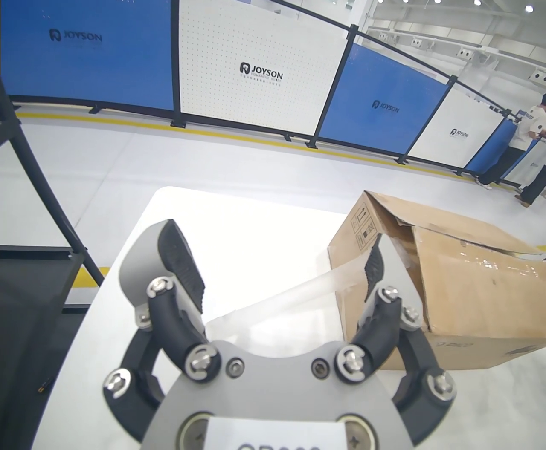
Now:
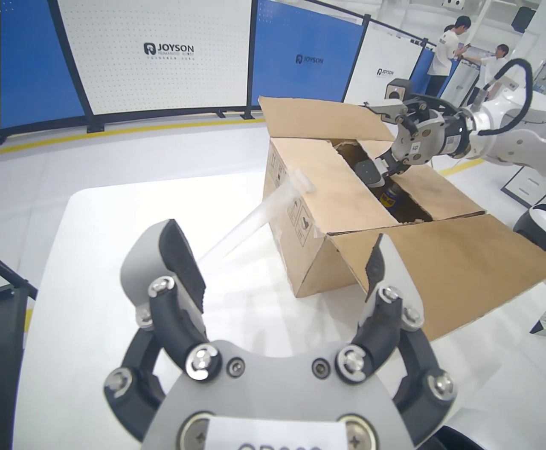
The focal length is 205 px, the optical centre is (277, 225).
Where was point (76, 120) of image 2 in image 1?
[165, 112]
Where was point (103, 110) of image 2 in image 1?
[190, 110]
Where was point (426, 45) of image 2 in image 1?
[508, 116]
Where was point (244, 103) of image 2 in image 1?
[312, 133]
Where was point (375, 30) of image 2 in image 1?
[458, 92]
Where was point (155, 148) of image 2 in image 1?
[222, 154]
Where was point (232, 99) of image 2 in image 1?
[303, 127]
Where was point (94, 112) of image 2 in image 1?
[182, 110]
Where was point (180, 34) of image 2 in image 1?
[274, 61]
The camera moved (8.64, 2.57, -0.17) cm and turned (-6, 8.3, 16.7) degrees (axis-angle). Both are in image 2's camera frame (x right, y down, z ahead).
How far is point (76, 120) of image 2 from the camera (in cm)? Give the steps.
Match in image 1: (165, 112)
Lens distortion: too large to triangulate
Depth ≈ 166.0 cm
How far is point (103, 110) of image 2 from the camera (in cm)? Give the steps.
Match in image 1: (190, 110)
Lens distortion: too large to triangulate
Depth ≈ 172.6 cm
